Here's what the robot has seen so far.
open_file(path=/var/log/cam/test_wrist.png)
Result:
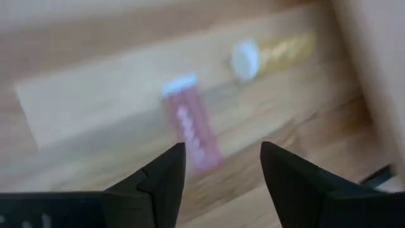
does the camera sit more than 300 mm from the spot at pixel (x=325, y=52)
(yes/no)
No
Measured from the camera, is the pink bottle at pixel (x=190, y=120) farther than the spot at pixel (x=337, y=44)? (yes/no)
No
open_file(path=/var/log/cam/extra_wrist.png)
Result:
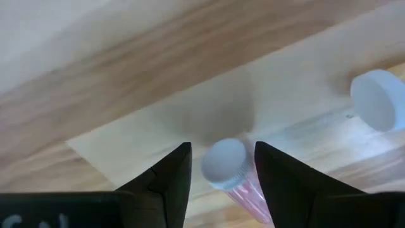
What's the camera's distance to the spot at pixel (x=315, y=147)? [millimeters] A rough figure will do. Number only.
122
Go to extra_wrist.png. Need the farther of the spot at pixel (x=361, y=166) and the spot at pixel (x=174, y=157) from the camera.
spot at pixel (x=361, y=166)
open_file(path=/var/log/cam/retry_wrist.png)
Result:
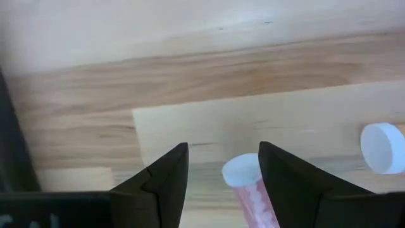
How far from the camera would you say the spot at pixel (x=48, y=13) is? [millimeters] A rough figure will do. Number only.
142
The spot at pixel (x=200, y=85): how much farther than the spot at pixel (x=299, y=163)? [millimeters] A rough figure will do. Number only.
56
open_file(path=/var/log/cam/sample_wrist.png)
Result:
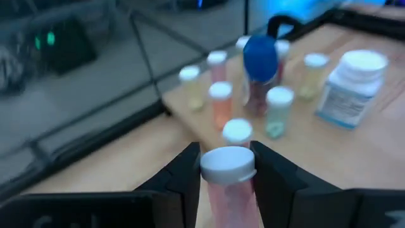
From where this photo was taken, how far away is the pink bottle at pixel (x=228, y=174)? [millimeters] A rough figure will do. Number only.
90
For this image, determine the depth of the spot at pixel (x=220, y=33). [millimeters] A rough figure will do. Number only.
2511
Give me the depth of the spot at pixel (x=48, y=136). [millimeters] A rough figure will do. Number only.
1569
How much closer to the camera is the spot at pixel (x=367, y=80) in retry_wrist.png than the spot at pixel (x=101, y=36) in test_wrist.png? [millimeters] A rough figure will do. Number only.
27
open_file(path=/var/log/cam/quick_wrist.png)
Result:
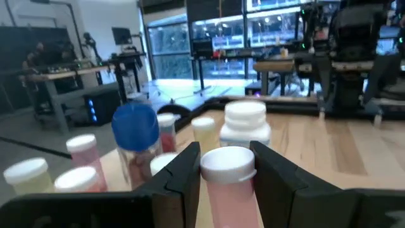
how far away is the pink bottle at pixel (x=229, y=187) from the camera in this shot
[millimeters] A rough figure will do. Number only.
92
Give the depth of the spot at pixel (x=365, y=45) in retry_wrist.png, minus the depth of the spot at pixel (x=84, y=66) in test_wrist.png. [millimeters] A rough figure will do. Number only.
-27
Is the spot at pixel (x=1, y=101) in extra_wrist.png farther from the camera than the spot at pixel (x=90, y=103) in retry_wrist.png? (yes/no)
No
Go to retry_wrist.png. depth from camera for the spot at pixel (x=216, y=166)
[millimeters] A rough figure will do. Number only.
144
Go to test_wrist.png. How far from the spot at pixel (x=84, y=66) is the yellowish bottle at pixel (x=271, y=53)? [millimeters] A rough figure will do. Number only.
144
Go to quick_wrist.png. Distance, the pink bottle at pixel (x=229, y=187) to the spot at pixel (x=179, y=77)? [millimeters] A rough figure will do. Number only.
4730
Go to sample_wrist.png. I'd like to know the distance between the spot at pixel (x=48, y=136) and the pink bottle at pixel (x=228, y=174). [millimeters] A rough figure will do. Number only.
1924
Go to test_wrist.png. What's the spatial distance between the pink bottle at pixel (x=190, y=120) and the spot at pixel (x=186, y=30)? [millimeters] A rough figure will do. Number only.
69
